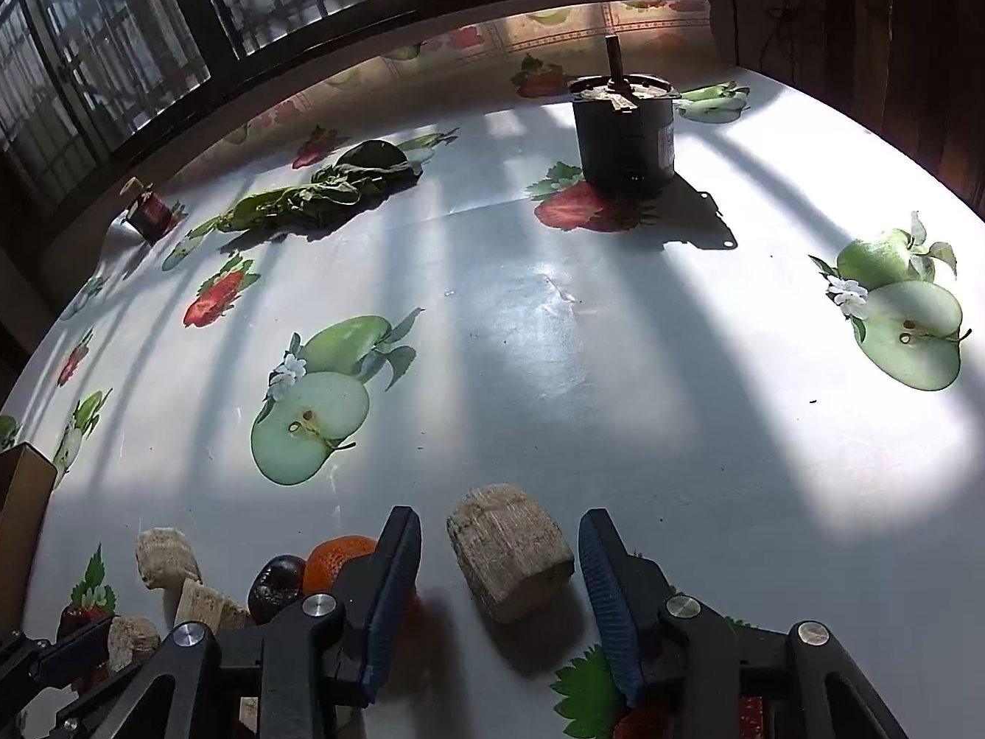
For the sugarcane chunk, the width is 2.7cm.
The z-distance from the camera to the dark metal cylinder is 19.8cm.
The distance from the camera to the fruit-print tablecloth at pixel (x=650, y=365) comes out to 15.6cm.
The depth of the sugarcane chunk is 10.3cm.
